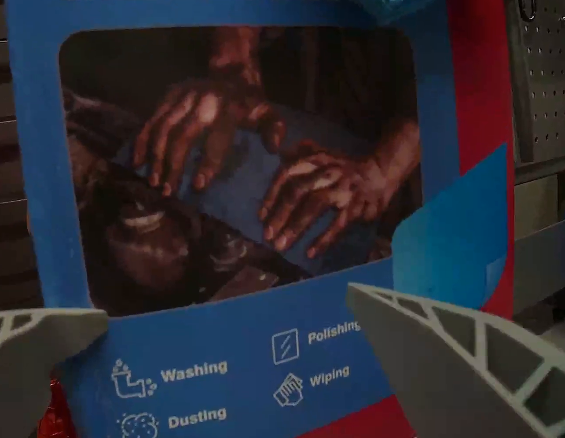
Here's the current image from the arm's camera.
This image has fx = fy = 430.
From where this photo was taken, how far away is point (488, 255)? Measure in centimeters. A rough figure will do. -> 18 centimeters
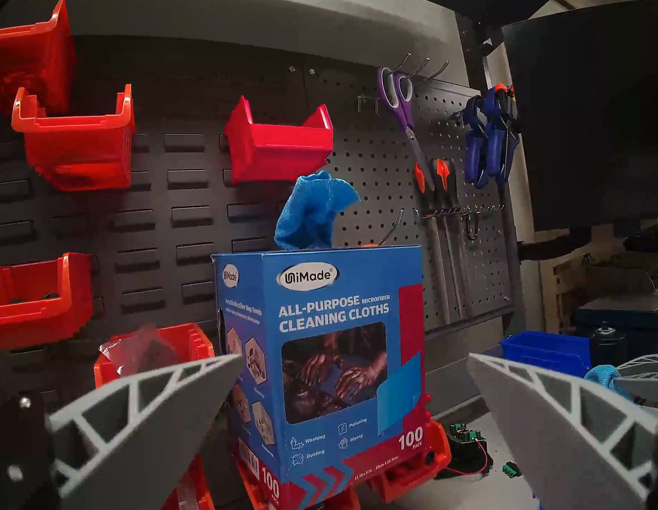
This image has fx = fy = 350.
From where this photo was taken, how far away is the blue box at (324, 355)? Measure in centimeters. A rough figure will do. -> 30 centimeters
